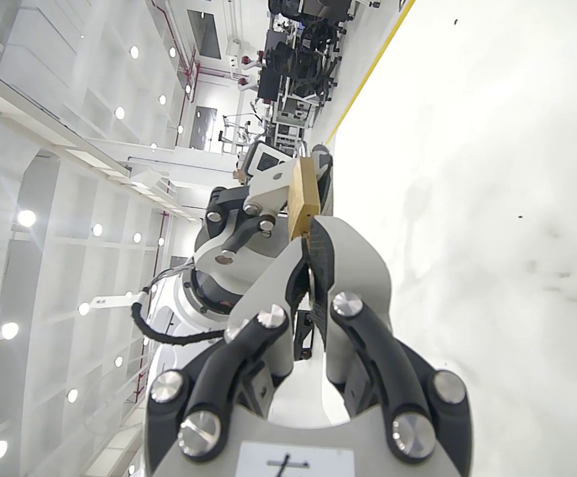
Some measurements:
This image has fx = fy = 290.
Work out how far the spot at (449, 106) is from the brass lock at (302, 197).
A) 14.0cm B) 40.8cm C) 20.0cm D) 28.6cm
C)
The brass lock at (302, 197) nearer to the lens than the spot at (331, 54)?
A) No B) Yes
B)
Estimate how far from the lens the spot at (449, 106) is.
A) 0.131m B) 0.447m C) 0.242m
C)
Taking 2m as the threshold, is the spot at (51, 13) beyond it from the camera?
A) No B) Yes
B)
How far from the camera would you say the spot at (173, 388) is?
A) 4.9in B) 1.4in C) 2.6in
C)
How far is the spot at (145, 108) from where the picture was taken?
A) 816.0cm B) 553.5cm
B)
